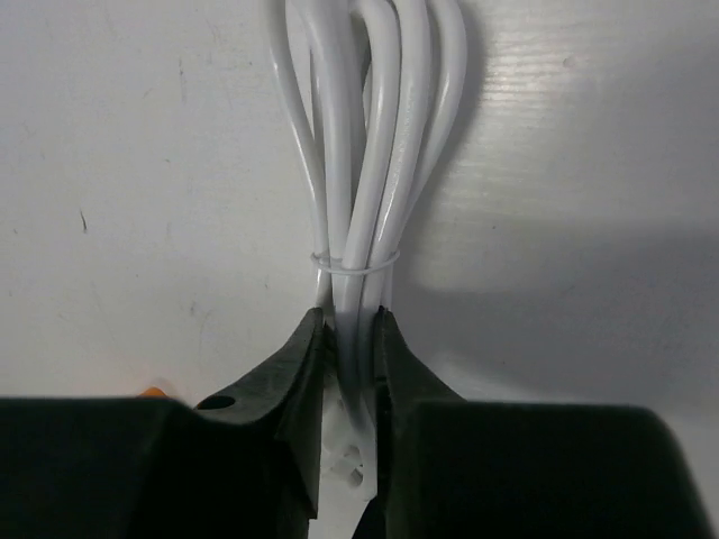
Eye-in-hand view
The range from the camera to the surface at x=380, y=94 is 12 cm.
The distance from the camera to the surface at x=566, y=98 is 11 cm.
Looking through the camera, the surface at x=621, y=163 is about 11 cm away.
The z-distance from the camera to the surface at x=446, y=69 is 11 cm.
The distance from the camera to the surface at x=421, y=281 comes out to 15 cm.
